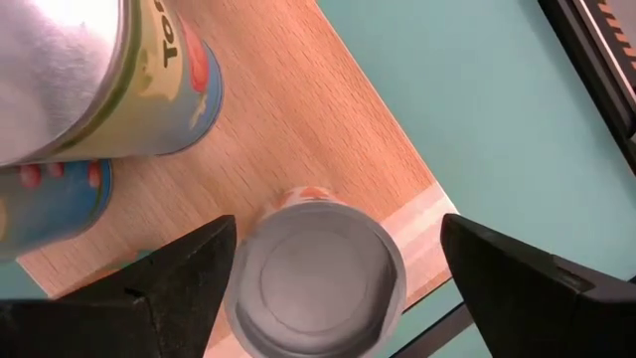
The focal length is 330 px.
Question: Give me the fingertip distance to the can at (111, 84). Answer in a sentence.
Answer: I estimate 7.8 centimeters.

